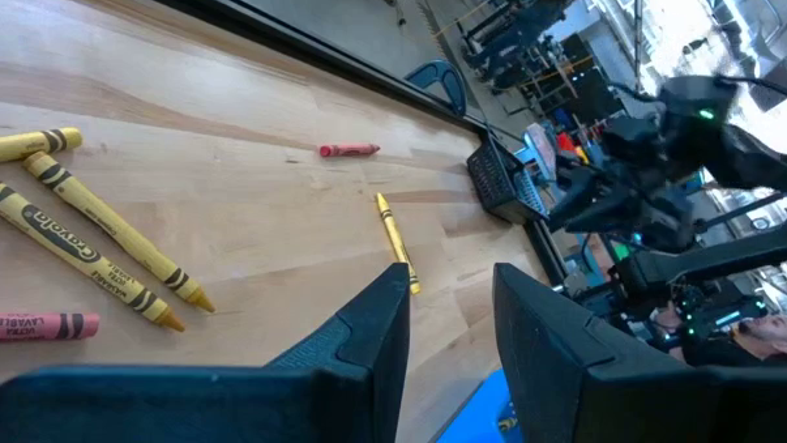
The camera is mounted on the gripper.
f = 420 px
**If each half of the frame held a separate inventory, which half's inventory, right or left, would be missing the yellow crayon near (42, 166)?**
right

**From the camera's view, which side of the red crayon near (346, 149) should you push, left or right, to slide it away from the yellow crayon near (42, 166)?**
left

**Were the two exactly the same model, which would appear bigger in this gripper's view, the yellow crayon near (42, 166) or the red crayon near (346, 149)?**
the yellow crayon

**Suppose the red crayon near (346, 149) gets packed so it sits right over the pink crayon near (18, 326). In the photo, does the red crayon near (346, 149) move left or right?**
left

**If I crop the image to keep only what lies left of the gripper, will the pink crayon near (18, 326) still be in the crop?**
yes

